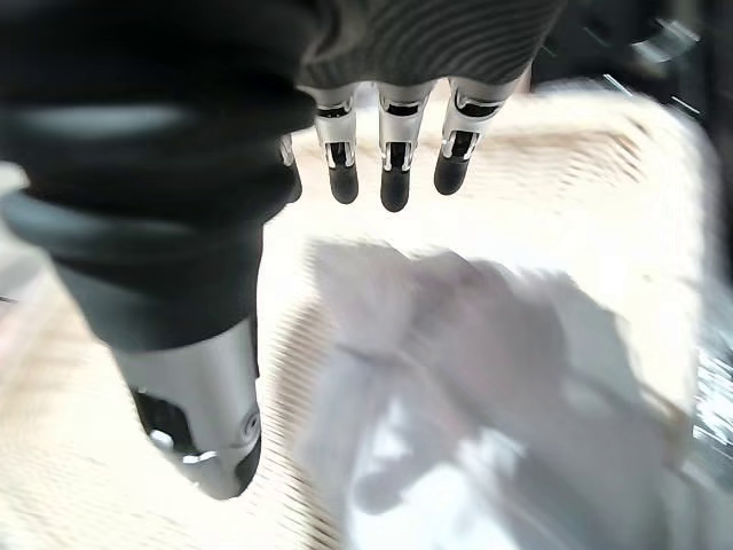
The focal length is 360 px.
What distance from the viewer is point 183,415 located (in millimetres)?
76

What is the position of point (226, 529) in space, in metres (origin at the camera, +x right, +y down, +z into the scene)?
(-0.075, 0.145, 0.221)

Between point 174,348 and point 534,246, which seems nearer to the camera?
point 174,348

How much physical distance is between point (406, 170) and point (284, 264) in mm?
153

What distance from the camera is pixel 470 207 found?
0.261 meters

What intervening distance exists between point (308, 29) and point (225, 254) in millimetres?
35

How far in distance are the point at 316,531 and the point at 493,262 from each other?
19.6 cm

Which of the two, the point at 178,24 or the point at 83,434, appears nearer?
the point at 178,24

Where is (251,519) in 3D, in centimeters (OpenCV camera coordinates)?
(-5.9, 13.7, 21.9)

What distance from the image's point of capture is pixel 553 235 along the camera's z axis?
23.6 centimetres

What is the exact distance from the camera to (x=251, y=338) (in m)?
0.078

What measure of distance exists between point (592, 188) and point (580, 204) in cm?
1.3

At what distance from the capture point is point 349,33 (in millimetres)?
62

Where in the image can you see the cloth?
[481,379]

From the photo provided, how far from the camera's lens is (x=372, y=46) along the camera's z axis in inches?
2.66

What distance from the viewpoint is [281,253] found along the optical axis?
0.983ft

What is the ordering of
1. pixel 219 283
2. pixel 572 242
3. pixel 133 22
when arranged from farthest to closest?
pixel 572 242, pixel 219 283, pixel 133 22

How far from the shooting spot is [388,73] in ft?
0.251
